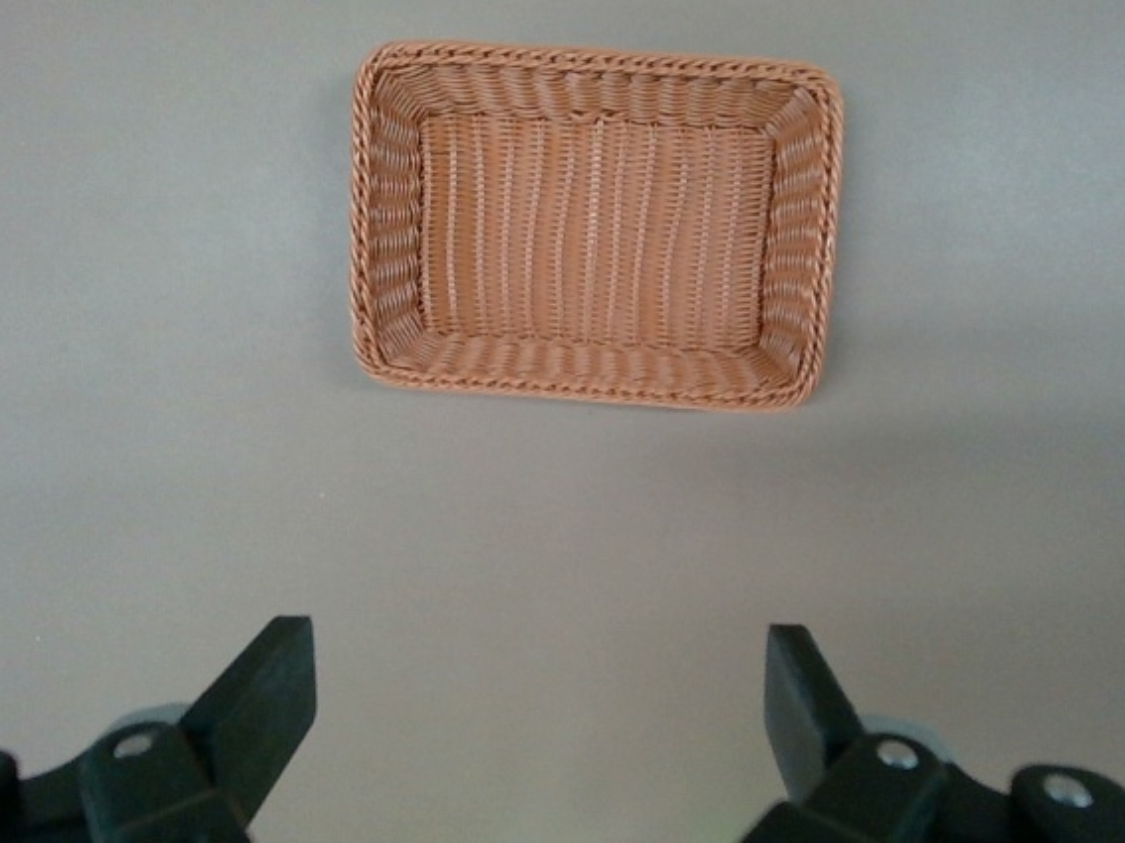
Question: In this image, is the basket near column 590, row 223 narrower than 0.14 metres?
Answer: No.

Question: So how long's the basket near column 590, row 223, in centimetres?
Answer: 34.4 centimetres.

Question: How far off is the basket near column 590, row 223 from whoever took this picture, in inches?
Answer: 23.7 inches.

